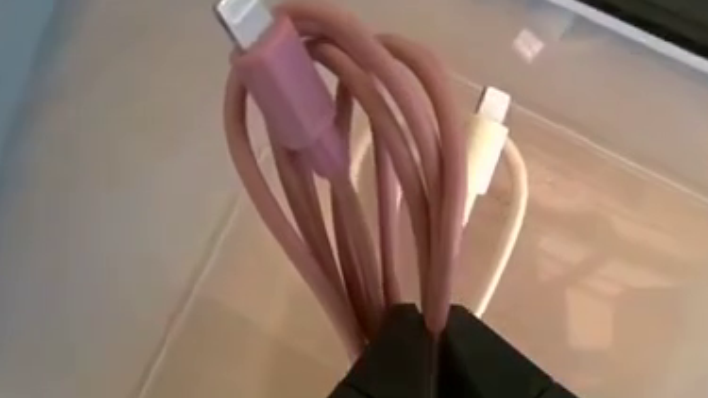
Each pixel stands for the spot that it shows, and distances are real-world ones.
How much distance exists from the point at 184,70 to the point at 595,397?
0.405 feet

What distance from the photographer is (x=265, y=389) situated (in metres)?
0.147

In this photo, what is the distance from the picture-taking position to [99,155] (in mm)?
159

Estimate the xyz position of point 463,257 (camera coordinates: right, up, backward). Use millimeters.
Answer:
(25, -13, -137)

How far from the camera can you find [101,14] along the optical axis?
162mm

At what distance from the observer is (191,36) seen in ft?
0.510

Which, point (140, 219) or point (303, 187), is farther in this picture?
point (140, 219)

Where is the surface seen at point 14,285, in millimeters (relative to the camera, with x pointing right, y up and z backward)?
(-89, -23, -162)

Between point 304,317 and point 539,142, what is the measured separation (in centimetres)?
6.7

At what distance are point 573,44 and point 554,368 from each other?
7.2 cm

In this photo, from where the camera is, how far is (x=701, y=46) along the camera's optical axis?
129 millimetres

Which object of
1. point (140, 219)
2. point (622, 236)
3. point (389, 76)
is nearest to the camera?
point (389, 76)

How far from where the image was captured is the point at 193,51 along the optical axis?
0.509ft

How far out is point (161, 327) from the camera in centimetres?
15.3

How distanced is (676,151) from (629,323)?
0.125ft

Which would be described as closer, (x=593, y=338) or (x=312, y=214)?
(x=312, y=214)

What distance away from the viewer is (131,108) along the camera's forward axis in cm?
15.8
